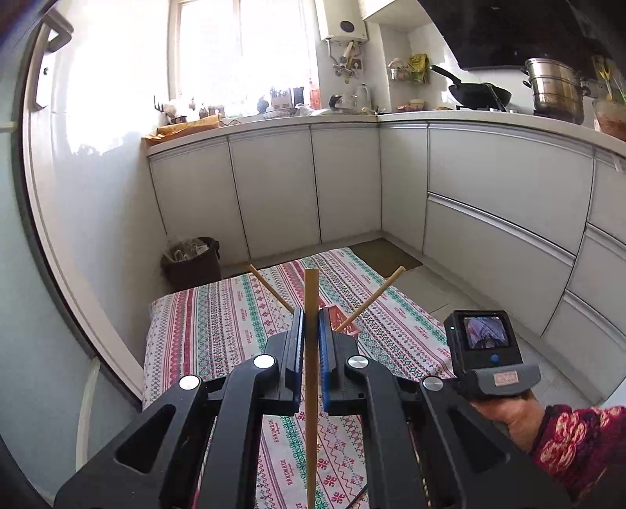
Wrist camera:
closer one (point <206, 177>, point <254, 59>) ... point <206, 177>
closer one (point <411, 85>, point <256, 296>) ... point <256, 296>
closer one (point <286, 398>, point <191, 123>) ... point <286, 398>
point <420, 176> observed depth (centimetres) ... 101
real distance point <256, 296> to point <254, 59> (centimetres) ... 177
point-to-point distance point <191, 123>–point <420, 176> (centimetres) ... 125
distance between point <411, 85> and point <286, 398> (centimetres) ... 192
